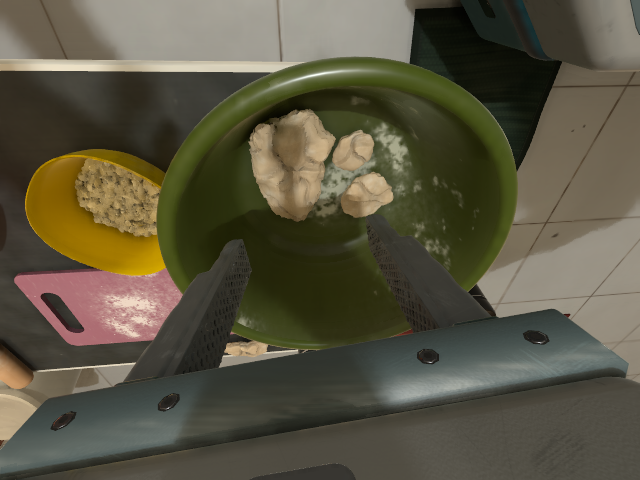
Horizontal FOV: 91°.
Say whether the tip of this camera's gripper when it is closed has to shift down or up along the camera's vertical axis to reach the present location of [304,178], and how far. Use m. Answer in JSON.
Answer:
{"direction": "up", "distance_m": 0.057}

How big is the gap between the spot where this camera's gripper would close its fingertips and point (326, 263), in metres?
0.153

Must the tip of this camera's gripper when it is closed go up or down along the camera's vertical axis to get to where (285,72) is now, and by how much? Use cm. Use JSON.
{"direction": "up", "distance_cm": 8.4}

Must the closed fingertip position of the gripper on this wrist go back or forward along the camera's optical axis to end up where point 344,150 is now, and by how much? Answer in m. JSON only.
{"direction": "forward", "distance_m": 0.072}

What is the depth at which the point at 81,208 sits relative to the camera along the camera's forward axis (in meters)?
0.286

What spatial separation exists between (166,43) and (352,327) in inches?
18.09

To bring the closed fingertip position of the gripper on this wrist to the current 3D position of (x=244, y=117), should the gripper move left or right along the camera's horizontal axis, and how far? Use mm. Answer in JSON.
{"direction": "left", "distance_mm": 30}

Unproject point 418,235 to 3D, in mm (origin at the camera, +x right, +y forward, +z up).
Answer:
(99, 317, 5)

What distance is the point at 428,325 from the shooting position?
0.103m

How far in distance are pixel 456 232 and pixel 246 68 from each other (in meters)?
0.219

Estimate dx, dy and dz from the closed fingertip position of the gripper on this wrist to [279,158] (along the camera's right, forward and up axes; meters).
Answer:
(-0.026, 0.059, 0.072)

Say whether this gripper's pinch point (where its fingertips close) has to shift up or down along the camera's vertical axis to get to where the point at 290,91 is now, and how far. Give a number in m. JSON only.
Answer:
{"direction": "up", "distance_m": 0.076}

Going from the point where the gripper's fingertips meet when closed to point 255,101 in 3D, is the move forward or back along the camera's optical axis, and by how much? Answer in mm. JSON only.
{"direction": "back", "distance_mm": 53}

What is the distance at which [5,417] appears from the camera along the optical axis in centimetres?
68.5

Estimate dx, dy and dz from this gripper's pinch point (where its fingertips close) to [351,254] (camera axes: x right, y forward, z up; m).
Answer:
(0.045, 0.152, -0.014)

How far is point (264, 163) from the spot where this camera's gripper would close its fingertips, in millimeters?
96

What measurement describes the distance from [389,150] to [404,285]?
7.93 inches

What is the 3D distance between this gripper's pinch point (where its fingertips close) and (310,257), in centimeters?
15.2

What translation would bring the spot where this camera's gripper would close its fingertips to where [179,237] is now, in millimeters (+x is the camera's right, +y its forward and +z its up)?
(-87, 5, 4)

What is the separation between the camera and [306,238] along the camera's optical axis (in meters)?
0.355
